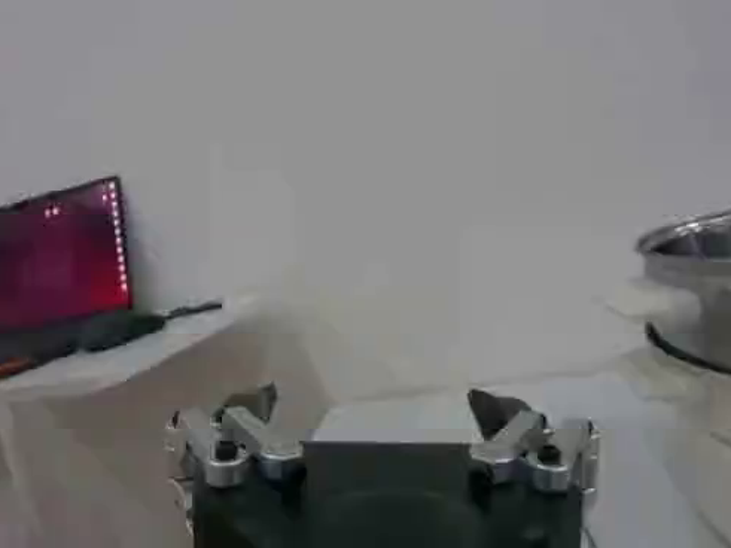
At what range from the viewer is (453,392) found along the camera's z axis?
2.494 feet

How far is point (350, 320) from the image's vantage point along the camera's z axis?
0.816m

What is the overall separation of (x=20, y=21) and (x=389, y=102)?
750 millimetres

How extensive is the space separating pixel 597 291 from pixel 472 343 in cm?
19.4

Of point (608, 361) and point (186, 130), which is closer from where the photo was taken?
point (608, 361)

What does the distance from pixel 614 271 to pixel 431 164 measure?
30.2 centimetres

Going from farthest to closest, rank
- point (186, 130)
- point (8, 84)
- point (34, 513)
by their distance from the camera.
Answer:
point (34, 513), point (8, 84), point (186, 130)

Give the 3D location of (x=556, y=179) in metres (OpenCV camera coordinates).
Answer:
(0.268, -0.133, 0.700)

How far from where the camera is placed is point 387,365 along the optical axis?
810 millimetres

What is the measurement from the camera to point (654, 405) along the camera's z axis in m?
0.587

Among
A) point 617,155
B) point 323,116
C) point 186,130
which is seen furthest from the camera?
point 186,130

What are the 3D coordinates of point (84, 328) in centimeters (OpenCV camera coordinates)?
(-36.1, 7.0, 61.6)

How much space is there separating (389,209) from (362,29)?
27.6cm

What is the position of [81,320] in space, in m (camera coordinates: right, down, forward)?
(-0.530, 0.087, 0.893)

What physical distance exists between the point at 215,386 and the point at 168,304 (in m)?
0.176

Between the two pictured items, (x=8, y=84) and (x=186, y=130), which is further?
(x=8, y=84)

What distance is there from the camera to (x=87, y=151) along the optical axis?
91.2 cm

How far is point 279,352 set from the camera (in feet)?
2.818

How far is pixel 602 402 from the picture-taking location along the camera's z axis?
62.5 centimetres

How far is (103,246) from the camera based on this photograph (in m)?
0.893

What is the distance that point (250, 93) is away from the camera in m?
0.809

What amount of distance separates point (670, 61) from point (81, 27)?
3.157 ft
